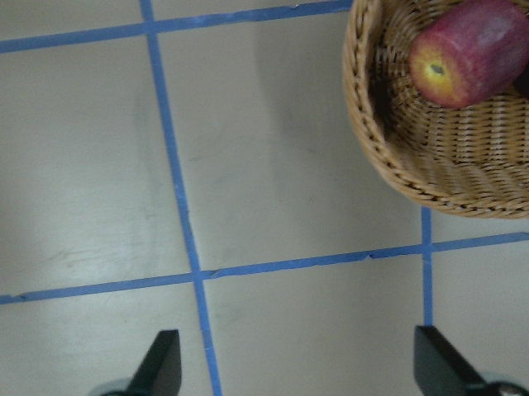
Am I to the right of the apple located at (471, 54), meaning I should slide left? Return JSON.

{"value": false}

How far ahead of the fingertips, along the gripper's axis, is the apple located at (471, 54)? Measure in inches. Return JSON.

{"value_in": 5.4}

